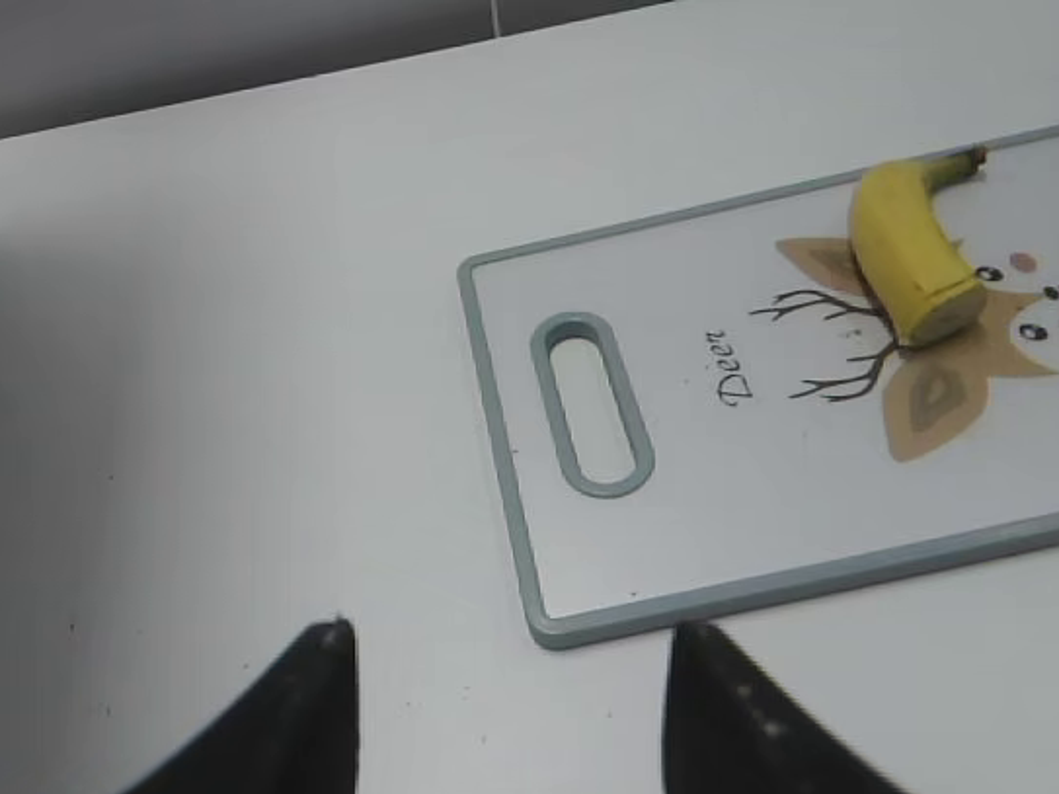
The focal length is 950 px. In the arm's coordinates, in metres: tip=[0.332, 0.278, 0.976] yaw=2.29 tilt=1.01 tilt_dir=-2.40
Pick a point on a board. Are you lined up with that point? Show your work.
Board: pixel (644, 566)
Spot straight below the gripper: below the image
Offset right in the image ≈ 0.047 m
Offset up in the image ≈ 0.141 m
Image right, in the arm's axes = (cos(yaw), sin(yaw)) = (cos(2.29), sin(2.29)) = (-0.659, 0.752)
Image up, in the arm's axes = (-sin(yaw), cos(yaw)) = (-0.752, -0.659)
Move = offset right × image right + offset up × image up = 0.047 × (-0.659, 0.752) + 0.141 × (-0.752, -0.659) = (-0.137, -0.058) m
New position = tip + move = (0.332, 0.278) + (-0.137, -0.058) = (0.195, 0.220) m
Length of the move = √((-0.137)² + (-0.058)²) = 0.149 m
Lined up (within 0.02 m)? 0.149 ≥ 0.02, so no
